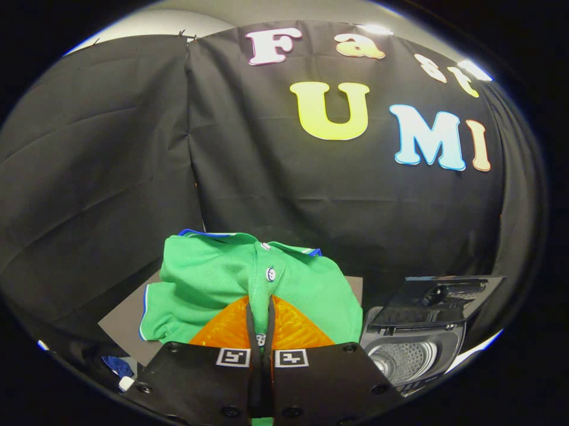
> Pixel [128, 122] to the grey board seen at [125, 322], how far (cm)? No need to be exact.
Roughly 76 cm in a straight line.
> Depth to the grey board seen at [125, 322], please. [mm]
Maybe 188 mm.
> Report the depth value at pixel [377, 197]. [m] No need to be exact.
0.76 m from the camera.
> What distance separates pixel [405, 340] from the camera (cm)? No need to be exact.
Estimated at 33 cm.
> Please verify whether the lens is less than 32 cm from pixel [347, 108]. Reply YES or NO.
NO
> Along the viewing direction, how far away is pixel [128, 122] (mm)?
Maybe 479 mm.
